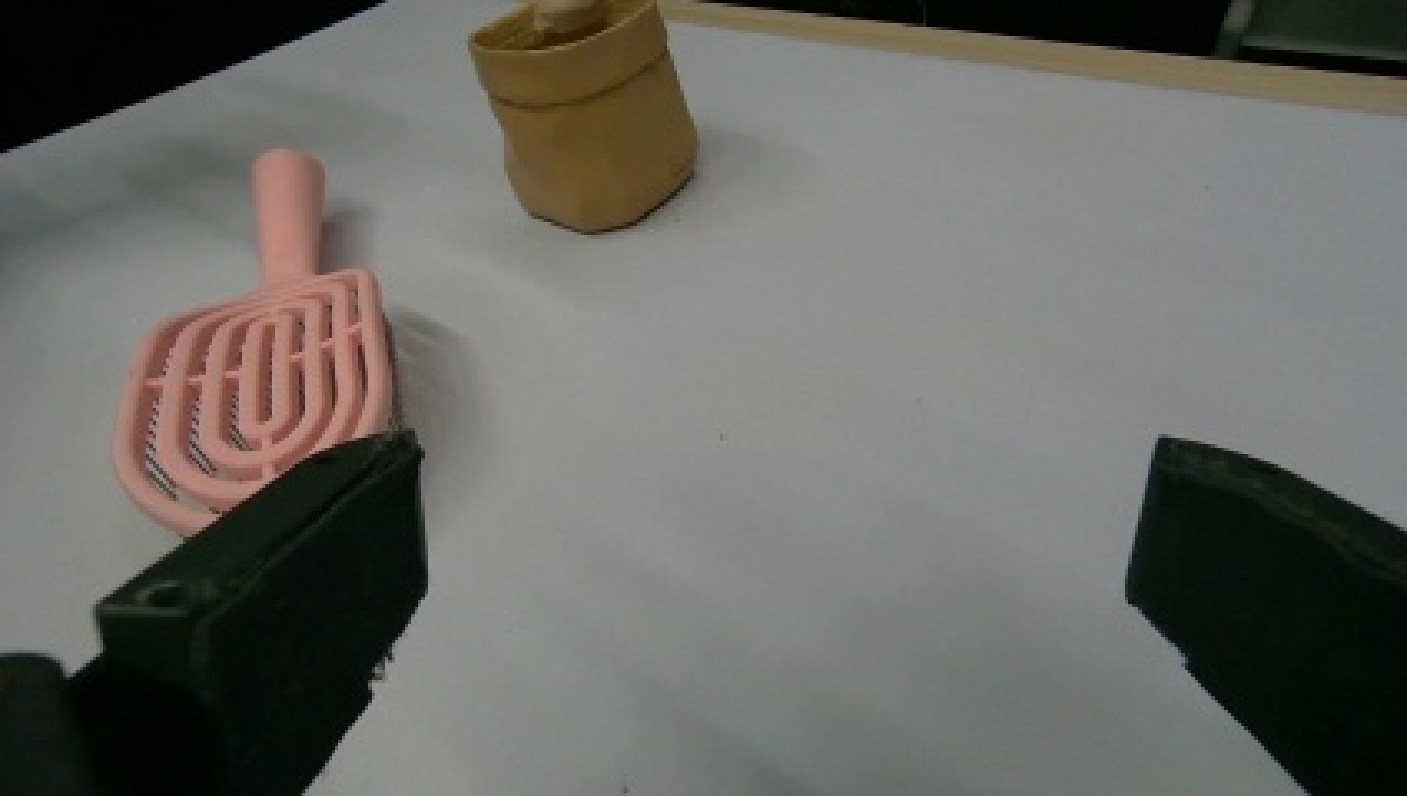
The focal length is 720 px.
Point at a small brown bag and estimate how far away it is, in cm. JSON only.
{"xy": [582, 91], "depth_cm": 26.3}
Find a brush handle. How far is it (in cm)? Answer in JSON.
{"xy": [290, 177], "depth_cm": 31.1}
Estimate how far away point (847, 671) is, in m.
0.165
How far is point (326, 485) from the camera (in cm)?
7.3
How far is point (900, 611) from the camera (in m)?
0.173
